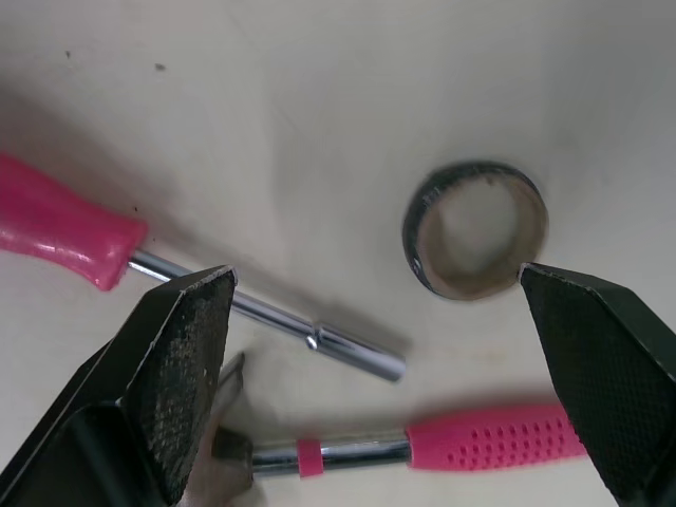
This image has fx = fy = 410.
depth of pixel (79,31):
94 mm
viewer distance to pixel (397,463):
143 mm
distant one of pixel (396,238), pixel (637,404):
pixel (396,238)
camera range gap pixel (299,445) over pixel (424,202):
20 mm
